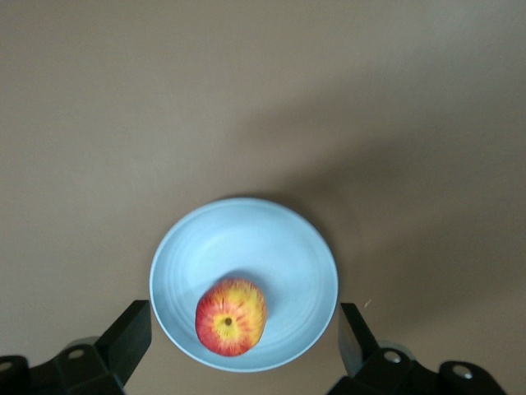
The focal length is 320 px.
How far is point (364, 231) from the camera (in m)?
0.35
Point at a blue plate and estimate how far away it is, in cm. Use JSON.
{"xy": [256, 240], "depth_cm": 34.6}
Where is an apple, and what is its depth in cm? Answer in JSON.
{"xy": [231, 312], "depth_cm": 30.5}
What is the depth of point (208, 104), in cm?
32.1
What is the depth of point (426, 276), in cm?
36.1
